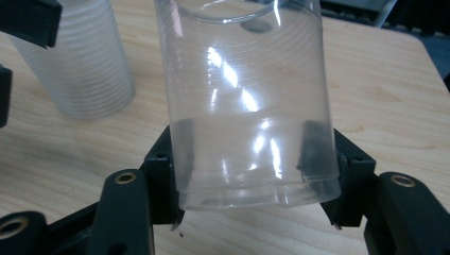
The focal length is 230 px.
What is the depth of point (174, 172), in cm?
7.7
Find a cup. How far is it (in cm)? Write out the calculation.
Pixel: (80, 69)
Opposite edges: (43, 85), (118, 35)
Apparent size = √((118 − 43)² + (85 − 35)²) = 90 px
Physical size ≈ 6.9 cm
Distance from the camera = focal length × physical size ÷ apparent size = 230 × 6.9 ÷ 90 = 17.6 cm
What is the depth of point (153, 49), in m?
0.286
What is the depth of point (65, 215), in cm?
15.0
